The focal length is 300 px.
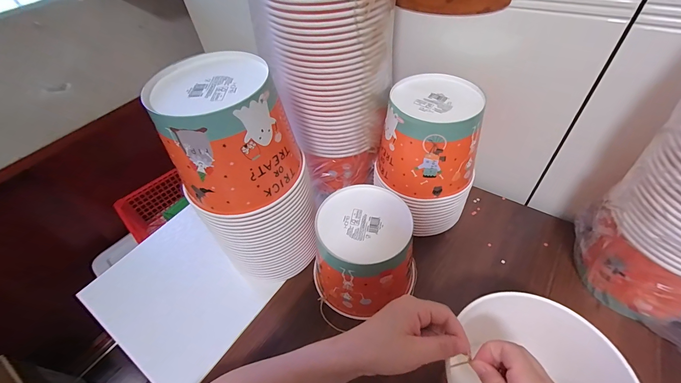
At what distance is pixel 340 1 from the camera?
0.347 metres

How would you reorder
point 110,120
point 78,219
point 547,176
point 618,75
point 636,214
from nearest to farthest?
point 636,214, point 618,75, point 547,176, point 110,120, point 78,219

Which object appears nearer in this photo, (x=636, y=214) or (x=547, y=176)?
(x=636, y=214)

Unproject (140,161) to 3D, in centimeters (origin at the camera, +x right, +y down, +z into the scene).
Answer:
(-62.9, -9.4, 95.7)

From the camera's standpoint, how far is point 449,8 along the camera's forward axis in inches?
17.46

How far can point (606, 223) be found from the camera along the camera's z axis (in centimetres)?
40.2

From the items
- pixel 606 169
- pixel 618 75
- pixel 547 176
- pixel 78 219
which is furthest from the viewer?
pixel 78 219

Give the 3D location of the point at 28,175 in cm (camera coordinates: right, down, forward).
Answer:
(-71.6, -3.7, 69.8)

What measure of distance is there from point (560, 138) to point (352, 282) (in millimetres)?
394

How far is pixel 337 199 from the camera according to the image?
1.447ft

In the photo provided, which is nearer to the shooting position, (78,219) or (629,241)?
(629,241)

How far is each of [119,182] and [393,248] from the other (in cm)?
93.6

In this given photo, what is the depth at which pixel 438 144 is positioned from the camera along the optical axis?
406 mm

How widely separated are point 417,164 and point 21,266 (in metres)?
1.108

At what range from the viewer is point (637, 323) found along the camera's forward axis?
1.395 ft

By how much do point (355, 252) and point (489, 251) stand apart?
0.266m

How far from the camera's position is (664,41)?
34.5cm

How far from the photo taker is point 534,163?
56.8 centimetres

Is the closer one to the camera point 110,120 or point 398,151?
point 398,151

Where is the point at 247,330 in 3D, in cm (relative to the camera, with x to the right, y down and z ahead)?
(-13.8, 20.6, 45.1)

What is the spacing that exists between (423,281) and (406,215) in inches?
5.50

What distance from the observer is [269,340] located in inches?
17.33

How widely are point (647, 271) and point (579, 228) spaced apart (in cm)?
15.5
